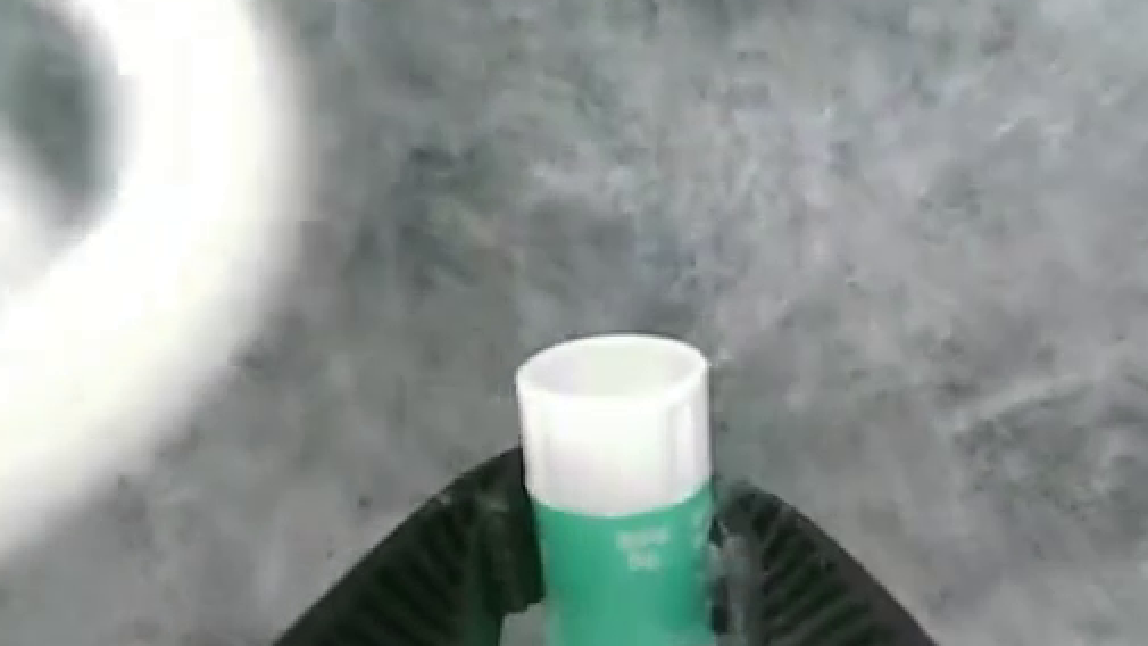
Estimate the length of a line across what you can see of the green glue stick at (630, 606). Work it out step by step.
Physical size ~ 2.0 cm
Endpoints: (546, 611), (714, 602)
Apparent size = sqrt((714 - 546)**2 + (611 - 602)**2) = 168 px
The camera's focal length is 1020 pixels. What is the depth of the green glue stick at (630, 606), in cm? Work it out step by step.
Distance from the camera = focal length * physical size / apparent size = 1020 * 2.0 / 168 = 12.1 cm
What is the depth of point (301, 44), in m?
0.120
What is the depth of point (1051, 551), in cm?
13.8
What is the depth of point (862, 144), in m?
0.122
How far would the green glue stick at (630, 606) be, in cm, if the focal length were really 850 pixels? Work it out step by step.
Distance from the camera = focal length * physical size / apparent size = 850 * 2.0 / 168 = 10.1 cm
